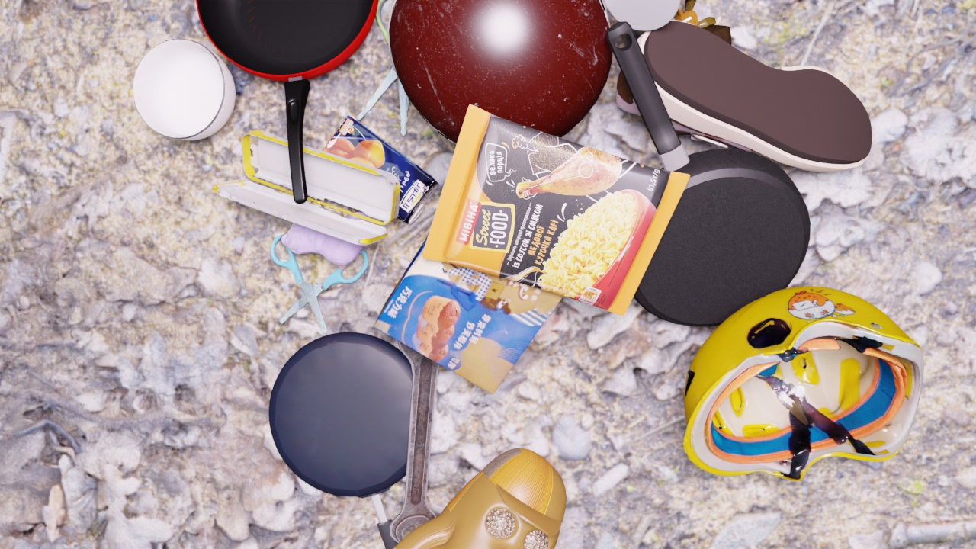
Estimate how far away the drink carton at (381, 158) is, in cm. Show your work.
Opposite edges: (330, 137), (421, 207)
Actual span across the view ~ 13.4 cm
Apparent span = sqrt((421 - 330)**2 + (207 - 137)**2) = 115 px
Focal length ~ 700 px
Distance from the camera = focal length * actual span / apparent span = 700 * 13.4 / 115 = 81.6 cm
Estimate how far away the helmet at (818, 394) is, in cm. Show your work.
Opposite edges: (685, 384), (921, 382)
Actual span across the view ~ 24.7 cm
Apparent span = sqrt((921 - 685)**2 + (384 - 382)**2) = 236 px
Distance from the camera = focal length * actual span / apparent span = 700 * 24.7 / 236 = 73.3 cm
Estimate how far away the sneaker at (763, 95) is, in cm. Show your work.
Opposite edges: (637, 42), (871, 125)
Actual span across the view ~ 27.2 cm
Apparent span = sqrt((871 - 637)**2 + (125 - 42)**2) = 248 px
Distance from the camera = focal length * actual span / apparent span = 700 * 27.2 / 248 = 76.8 cm
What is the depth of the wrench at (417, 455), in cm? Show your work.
Opposite edges: (408, 347), (398, 543)
Actual span across the view ~ 22.9 cm
Apparent span = sqrt((408 - 398)**2 + (543 - 347)**2) = 196 px
Distance from the camera = focal length * actual span / apparent span = 700 * 22.9 / 196 = 81.8 cm
